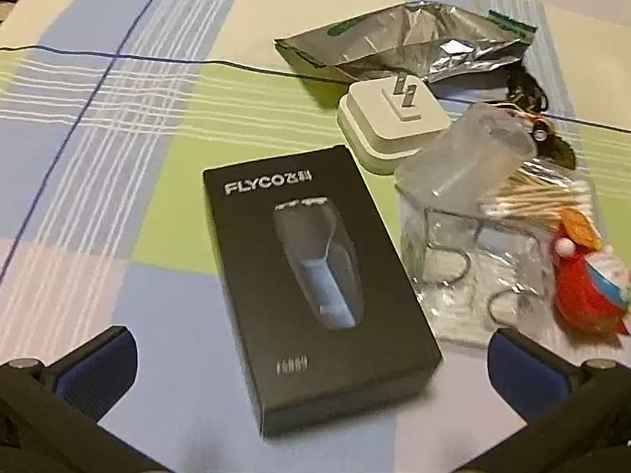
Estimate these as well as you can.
[request] What's the z-distance of the toy near (592, 280) from the camera? Roughly is fine. Answer in a sentence.
[reply] The camera's distance to the toy near (592, 280) comes out to 25 cm.
[request] Planning a pinch grasp on the black FLYCO shaver box near (337, 338): how wide is it? Roughly is fine. Answer in a sentence.
[reply] A gripper closing on the black FLYCO shaver box near (337, 338) needs an opening of about 8 cm.
